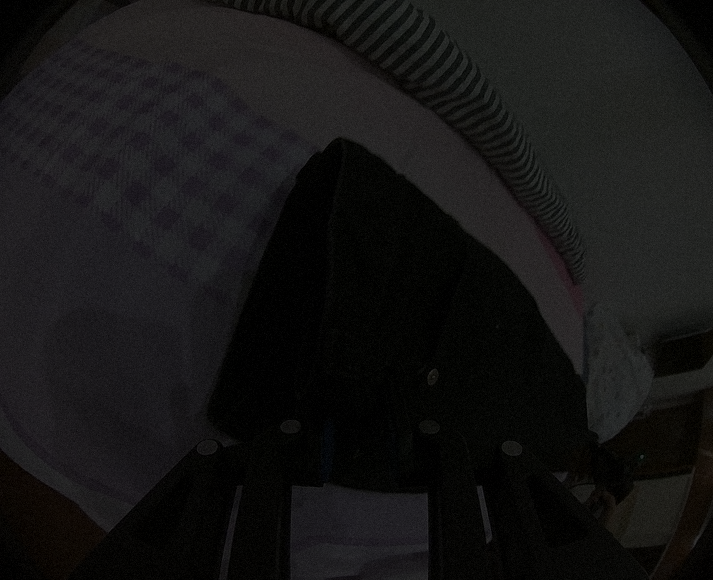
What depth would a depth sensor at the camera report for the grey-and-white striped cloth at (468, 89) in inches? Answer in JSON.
{"result_in": 9.8}

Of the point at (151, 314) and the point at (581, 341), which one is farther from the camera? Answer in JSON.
{"result": "point at (581, 341)"}

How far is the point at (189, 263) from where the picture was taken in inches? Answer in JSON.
{"result_in": 4.9}

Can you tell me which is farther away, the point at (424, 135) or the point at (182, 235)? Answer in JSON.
{"result": "point at (424, 135)"}

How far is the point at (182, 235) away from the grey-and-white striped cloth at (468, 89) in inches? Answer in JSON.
{"result_in": 14.0}

